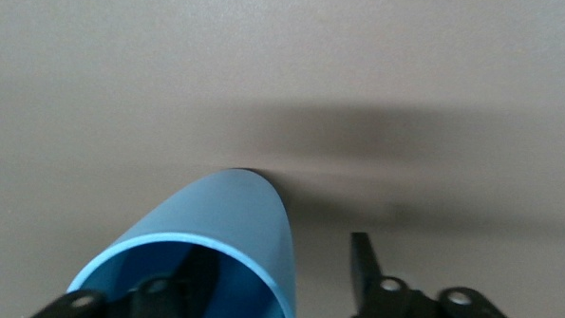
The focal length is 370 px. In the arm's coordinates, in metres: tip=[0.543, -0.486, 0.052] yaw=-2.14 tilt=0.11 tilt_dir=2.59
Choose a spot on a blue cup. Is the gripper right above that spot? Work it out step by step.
Blue cup: at (224, 245)
Spot straight below the gripper: (285, 236)
Error right in the picture ~ -0.016 m
Error up in the picture ~ 0.028 m, after correcting for the viewing angle (in raw pixels, the point is below the landing spot)
Picture right, in the arm's axes = (cos(yaw), sin(yaw)) = (cos(-2.14), sin(-2.14)) = (-0.539, -0.842)
Picture up, in the arm's axes = (-sin(yaw), cos(yaw)) = (0.842, -0.539)
Move = error right * picture right + error up * picture up = -0.016 * (-0.539, -0.842) + 0.028 * (0.842, -0.539) = (0.032, -0.002) m
New position = tip + move = (0.543, -0.486) + (0.032, -0.002) = (0.575, -0.488) m
Length of the move = sqrt(0.032**2 + (-0.002)**2) = 0.032 m
Lined up (within 0.02 m)? 0.032 >= 0.02, so no
